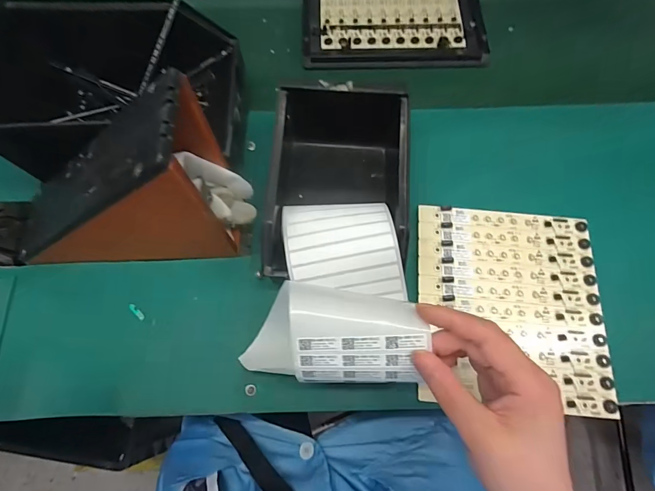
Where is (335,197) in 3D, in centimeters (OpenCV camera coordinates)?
(0.9, -5.3, 40.2)

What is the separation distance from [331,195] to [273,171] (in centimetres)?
9.4

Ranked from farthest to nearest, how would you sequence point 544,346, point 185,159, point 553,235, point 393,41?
point 393,41 > point 553,235 > point 544,346 > point 185,159

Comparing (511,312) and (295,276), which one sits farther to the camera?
(511,312)

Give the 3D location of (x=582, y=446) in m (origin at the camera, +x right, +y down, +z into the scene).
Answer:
(0.687, 0.543, 0.972)

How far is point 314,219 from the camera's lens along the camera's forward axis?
0.342 meters

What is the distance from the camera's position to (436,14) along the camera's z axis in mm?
509

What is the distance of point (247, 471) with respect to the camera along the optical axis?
0.430 meters

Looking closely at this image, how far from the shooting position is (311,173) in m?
0.417

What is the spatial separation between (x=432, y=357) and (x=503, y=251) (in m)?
0.186

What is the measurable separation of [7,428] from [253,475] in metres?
0.604

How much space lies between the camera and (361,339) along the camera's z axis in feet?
0.842

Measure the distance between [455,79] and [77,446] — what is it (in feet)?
3.892

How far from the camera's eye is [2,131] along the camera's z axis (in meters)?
0.348

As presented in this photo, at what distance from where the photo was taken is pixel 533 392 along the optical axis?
217 mm

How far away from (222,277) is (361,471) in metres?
0.302

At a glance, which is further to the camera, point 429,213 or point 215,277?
point 215,277

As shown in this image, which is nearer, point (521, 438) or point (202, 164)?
point (521, 438)

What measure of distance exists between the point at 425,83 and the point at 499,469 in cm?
99.1

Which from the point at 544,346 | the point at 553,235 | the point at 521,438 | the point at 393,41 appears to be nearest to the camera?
the point at 521,438

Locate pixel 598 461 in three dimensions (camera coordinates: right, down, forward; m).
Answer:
(0.705, 0.561, 0.939)

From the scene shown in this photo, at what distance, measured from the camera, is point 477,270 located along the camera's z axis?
370 millimetres

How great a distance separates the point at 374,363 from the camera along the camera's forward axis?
0.851 feet
